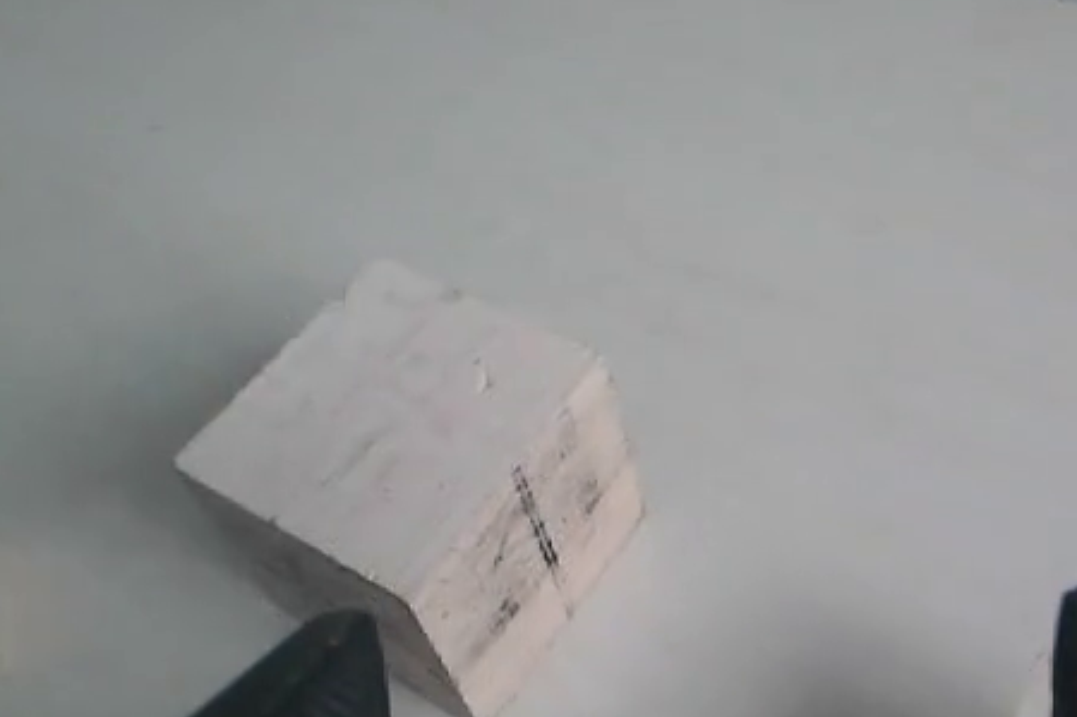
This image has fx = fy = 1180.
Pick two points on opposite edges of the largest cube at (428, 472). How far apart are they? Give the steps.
True size ≈ 10.7 cm
Opposite edges: (275, 360), (589, 589)
Apparent size = sqrt((589 - 275)^2 + (589 - 360)^2) = 389 px
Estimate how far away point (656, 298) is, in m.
0.417
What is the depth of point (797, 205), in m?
0.440
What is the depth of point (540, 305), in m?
0.419
